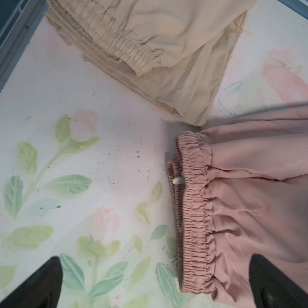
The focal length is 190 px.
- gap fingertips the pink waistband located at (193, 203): 6.3 in
